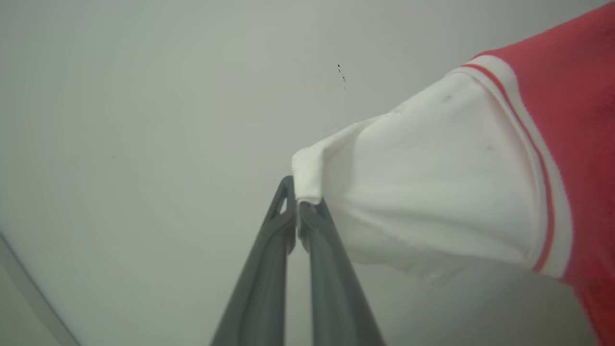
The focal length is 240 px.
Based on this photo, what's the distance between pixel <361, 36> and the spot at <144, 119>? Answer in a sentence.
The real-world distance between pixel <361, 36> and the spot at <144, 119> is approximately 46.7 cm.
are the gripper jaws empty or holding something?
holding something
How far away does the spot at <144, 119> sit from the point where this was shot? Answer in a sentence.
Along the camera's viewing axis, the spot at <144, 119> is 47.1 cm out.
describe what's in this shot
A dark gripper pinches the white end of a red and white cloth in front of a plain pale grey surface with a few small dark marks.
If I'm looking through this camera, how far away is pixel <190, 72>? Answer in a sentence.
The distance from the camera to pixel <190, 72> is 46.1 cm.
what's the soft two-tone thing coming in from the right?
It's a piece of fabric, possibly part of a garment.
